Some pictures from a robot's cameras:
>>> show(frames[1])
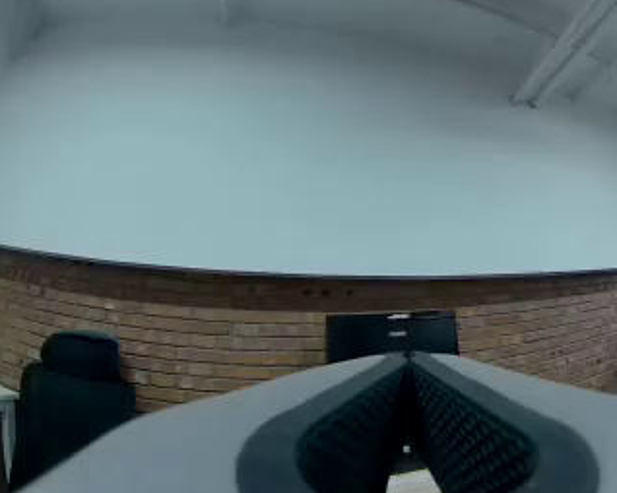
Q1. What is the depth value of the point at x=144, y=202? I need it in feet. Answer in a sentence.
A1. The point at x=144, y=202 sits 4.5 feet from the camera.

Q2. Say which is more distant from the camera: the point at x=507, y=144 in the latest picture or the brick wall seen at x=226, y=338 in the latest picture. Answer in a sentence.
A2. Of the point at x=507, y=144 in the latest picture and the brick wall seen at x=226, y=338 in the latest picture, the more distant from the viewpoint is the point at x=507, y=144 in the latest picture.

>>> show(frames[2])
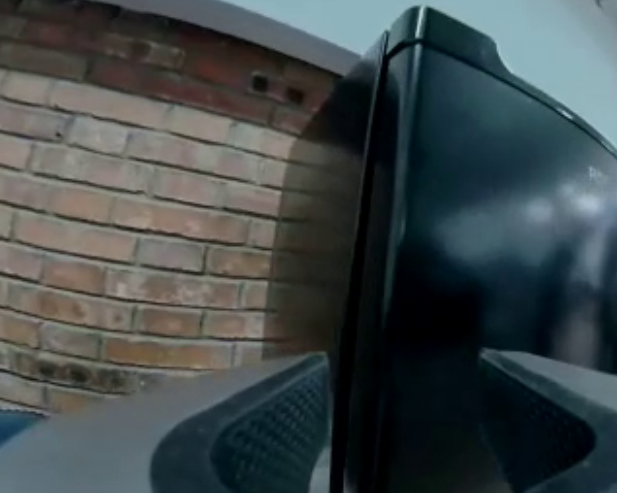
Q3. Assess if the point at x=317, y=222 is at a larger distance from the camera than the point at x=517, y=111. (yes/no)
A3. Yes.

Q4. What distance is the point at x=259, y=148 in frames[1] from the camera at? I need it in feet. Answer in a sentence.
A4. The point at x=259, y=148 in frames[1] has a depth from the camera of 4.8 feet.

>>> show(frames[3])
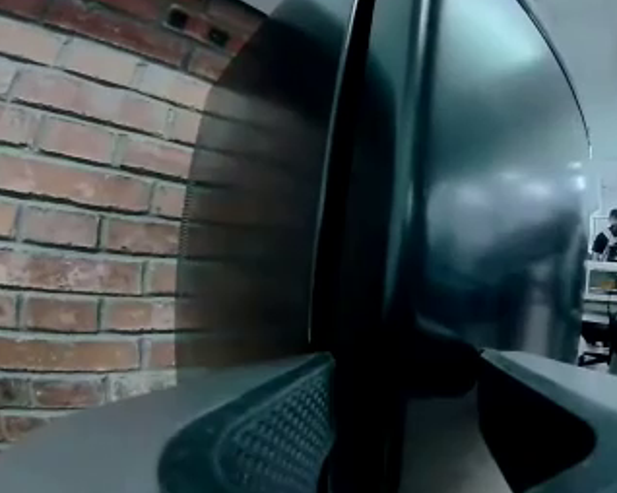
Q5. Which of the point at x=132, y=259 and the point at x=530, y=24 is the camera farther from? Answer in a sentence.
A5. Between the point at x=132, y=259 and the point at x=530, y=24, the one lying at greater depth is the point at x=132, y=259.

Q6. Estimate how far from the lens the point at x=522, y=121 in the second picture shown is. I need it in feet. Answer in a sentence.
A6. The depth of the point at x=522, y=121 in the second picture shown is 0.5 feet.

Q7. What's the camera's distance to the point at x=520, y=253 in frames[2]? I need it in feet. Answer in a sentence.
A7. The distance between the lens and the point at x=520, y=253 in frames[2] is 0.5 feet.

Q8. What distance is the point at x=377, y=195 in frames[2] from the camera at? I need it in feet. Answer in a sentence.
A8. The camera is separated from the point at x=377, y=195 in frames[2] by 0.5 feet.

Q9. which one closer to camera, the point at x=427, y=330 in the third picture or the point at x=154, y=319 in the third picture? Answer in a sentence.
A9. Weighing the point at x=427, y=330 in the third picture against the point at x=154, y=319 in the third picture for camera distance, the nearer is the point at x=427, y=330 in the third picture.

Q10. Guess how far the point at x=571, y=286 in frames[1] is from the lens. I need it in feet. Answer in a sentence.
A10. The camera is separated from the point at x=571, y=286 in frames[1] by 4.4 feet.

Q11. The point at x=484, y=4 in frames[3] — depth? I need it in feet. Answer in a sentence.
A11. The camera is separated from the point at x=484, y=4 in frames[3] by 0.3 feet.

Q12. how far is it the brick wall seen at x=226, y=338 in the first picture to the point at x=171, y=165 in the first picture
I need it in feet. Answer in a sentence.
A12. In the real scene, the brick wall seen at x=226, y=338 in the first picture and the point at x=171, y=165 in the first picture are separated by 2.8 feet, point to point.

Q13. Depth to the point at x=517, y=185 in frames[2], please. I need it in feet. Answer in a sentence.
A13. The scene depth at the point at x=517, y=185 in frames[2] is 0.5 feet.

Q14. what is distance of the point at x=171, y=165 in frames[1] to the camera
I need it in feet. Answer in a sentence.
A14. Along the camera's viewing axis, the point at x=171, y=165 in frames[1] is 4.7 feet out.

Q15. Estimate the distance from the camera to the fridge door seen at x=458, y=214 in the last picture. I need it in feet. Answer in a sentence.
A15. The scene depth at the fridge door seen at x=458, y=214 in the last picture is 0.3 feet.

